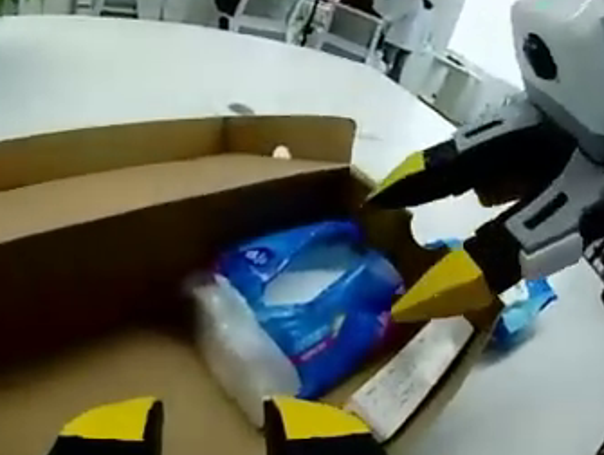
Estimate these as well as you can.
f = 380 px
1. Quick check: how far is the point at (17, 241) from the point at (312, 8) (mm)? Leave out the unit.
4184
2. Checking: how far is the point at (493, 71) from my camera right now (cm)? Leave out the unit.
450.8
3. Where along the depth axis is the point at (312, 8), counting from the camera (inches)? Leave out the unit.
141.4
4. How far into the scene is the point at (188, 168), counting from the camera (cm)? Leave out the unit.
28.4
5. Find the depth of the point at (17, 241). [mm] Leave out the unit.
125
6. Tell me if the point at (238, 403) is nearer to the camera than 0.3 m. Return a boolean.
true
